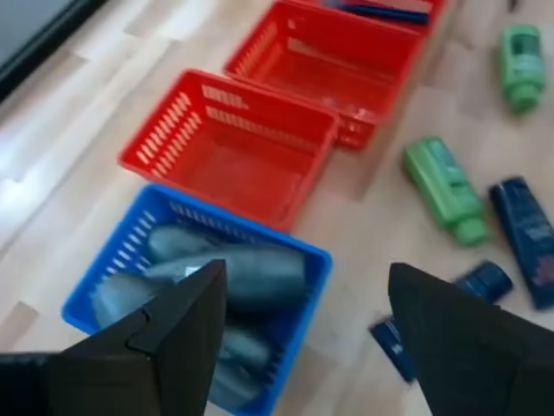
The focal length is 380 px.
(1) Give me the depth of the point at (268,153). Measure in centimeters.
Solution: The camera is 36.1 centimeters from the point at (268,153).
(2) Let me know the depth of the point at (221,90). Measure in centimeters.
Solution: Close to 34.0 centimeters.
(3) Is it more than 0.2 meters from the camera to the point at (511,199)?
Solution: yes
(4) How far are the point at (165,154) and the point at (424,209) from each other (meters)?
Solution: Just about 0.237 meters.
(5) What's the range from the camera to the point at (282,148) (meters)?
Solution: The camera is 0.362 meters from the point at (282,148).
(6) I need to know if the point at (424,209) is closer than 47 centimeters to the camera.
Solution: yes
